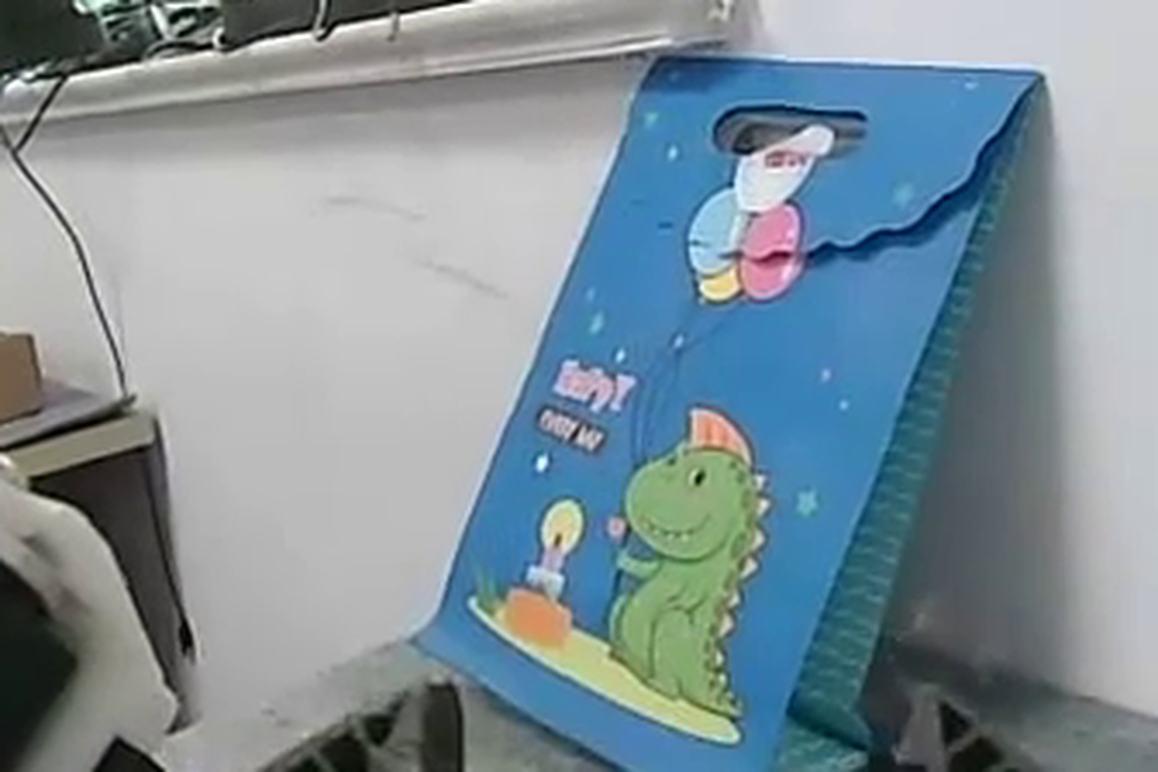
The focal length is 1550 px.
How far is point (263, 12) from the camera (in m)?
0.937
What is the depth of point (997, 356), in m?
0.546
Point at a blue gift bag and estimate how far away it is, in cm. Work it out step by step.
Pixel: (691, 522)
Opposite edges: (624, 767), (805, 63)
Span in pixels = √((805 − 624)² + (767 − 63)²) = 727 px
Physical span ≈ 25.9 cm
Depth = focal length × physical span / span in pixels = 1550 × 25.9 / 727 = 55.2 cm
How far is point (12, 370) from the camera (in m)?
1.318
